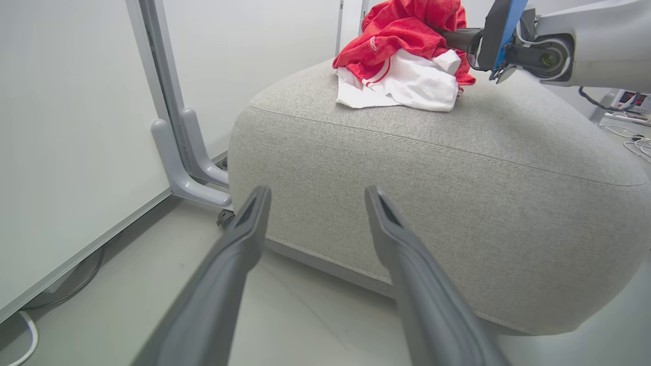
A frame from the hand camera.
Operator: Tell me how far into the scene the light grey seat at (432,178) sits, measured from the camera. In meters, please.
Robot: 0.280 meters.
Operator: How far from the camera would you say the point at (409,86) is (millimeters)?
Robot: I'd say 314 millimeters.
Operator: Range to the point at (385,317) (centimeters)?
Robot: 45.4 centimeters or so.
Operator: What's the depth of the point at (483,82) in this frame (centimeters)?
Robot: Somewhere near 38.2 centimeters.
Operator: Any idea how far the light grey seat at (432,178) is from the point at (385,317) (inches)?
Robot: About 12.2 inches apart.
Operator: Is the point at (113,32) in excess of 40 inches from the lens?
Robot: no
